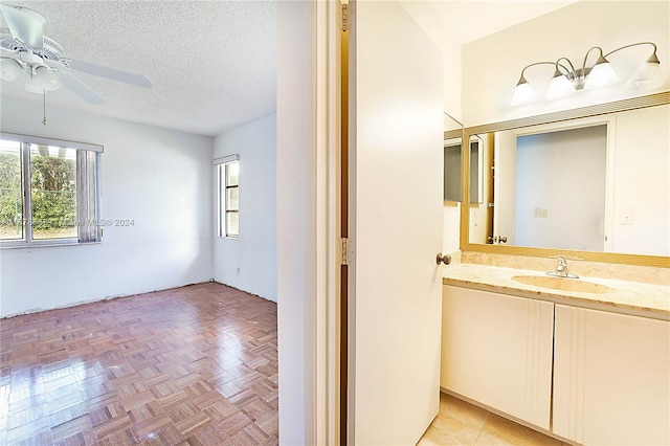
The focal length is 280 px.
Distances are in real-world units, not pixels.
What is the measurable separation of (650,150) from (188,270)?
17.1 feet

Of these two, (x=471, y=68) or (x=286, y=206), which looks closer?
(x=286, y=206)

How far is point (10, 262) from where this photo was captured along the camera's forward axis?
3111mm

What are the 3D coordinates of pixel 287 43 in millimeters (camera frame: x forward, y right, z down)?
(965, -163, -615)

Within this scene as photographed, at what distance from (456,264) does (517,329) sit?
659 millimetres

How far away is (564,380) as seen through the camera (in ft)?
4.34

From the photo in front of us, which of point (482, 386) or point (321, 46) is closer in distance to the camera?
point (321, 46)

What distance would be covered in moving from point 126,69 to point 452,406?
3.56 m

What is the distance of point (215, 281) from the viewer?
481cm

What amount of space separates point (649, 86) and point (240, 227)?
4.23 metres

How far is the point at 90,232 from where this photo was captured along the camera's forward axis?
364cm

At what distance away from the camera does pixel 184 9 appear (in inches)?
68.1

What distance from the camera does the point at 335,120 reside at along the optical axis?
37.7 inches

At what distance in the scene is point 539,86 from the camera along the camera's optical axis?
183cm

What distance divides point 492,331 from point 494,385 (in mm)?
295

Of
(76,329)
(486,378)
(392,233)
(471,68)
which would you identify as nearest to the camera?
(392,233)

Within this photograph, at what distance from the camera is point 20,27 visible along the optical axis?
140cm

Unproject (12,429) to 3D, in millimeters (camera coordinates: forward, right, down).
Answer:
(1543, -1769, 1133)

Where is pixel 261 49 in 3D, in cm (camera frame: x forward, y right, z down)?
(216, -57, -133)

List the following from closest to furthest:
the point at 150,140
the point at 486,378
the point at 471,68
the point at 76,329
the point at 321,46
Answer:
1. the point at 321,46
2. the point at 486,378
3. the point at 471,68
4. the point at 76,329
5. the point at 150,140

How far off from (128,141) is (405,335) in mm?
4414

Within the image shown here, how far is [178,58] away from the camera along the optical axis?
2.26 meters

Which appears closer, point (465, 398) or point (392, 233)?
point (392, 233)
